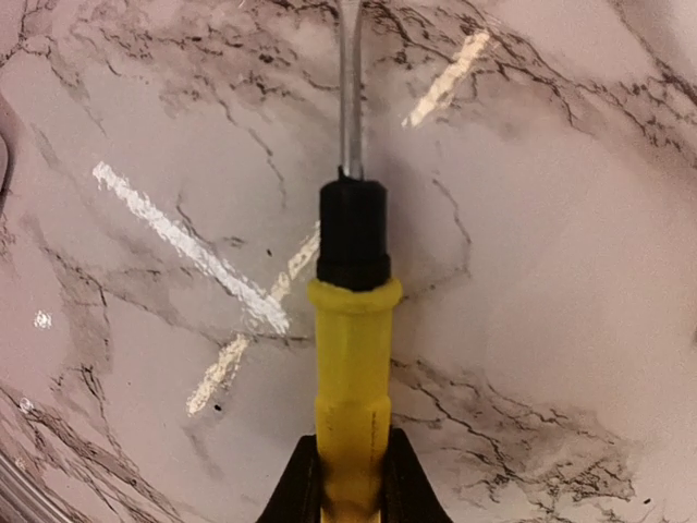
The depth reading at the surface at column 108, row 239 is 90 mm.
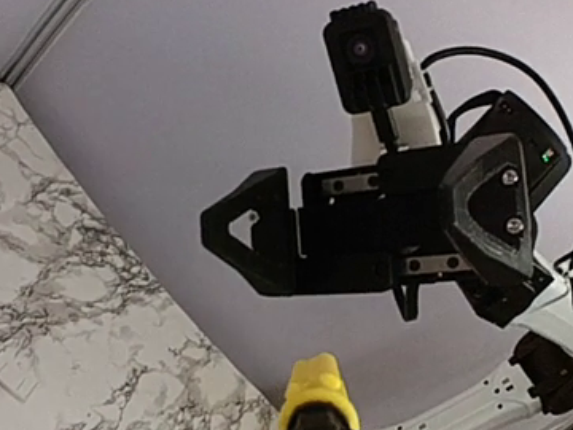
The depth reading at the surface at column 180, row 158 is 785 mm.
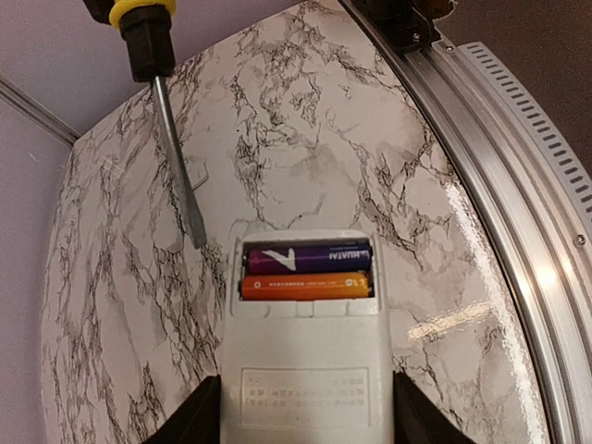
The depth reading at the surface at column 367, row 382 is 81 mm.
